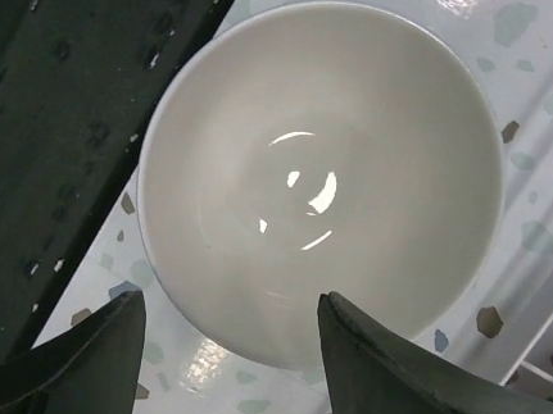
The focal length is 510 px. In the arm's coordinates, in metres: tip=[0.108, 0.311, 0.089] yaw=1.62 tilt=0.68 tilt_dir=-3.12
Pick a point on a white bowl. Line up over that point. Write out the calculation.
White bowl: at (321, 155)
Spot straight below the gripper: (226, 258)
Offset right in the picture ≈ 0.041 m
Offset up in the picture ≈ 0.041 m
Picture right, in the arm's axes = (cos(yaw), sin(yaw)) = (cos(1.62), sin(1.62)) = (-0.049, 0.999)
Picture up, in the arm's axes = (-sin(yaw), cos(yaw)) = (-0.999, -0.049)
Move = offset right × picture right + offset up × picture up = 0.041 × (-0.049, 0.999) + 0.041 × (-0.999, -0.049) = (-0.043, 0.039) m
Goal = tip + move = (0.108, 0.311) + (-0.043, 0.039) = (0.065, 0.350) m
Distance to move = √((-0.043)² + 0.039²) = 0.058 m
Lined up already (within 0.02 m)? 0.058 ≥ 0.02, so no
